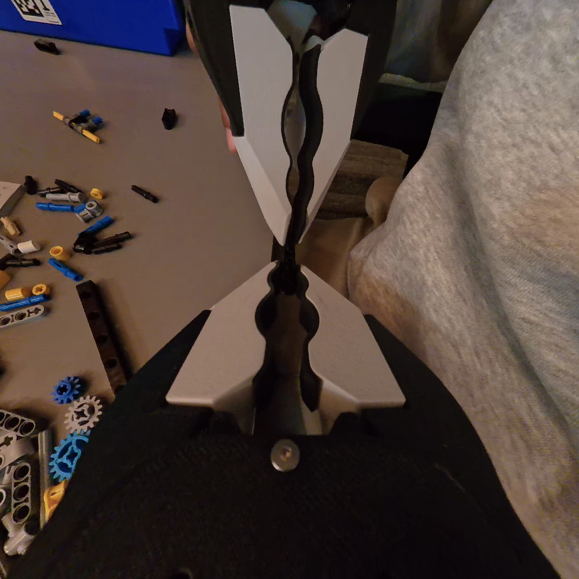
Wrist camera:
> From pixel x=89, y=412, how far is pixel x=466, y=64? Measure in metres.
0.269 m
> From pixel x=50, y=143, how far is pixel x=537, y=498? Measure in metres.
0.372 m
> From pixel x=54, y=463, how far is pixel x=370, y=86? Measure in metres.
0.238 m
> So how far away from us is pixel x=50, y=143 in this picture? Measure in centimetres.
21.0 cm
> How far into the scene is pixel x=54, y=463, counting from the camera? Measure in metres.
0.115 m
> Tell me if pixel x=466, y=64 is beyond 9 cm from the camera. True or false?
True
